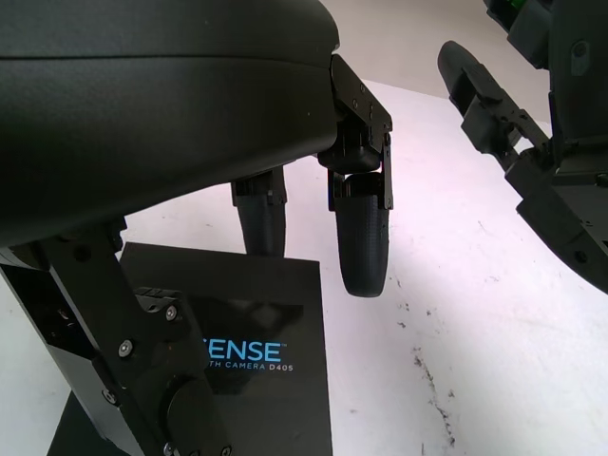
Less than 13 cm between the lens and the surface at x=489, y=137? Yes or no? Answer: no
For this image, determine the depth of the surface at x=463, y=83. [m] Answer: The surface at x=463, y=83 sits about 0.217 m away.
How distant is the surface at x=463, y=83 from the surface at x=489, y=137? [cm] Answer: It's about 3.9 cm.
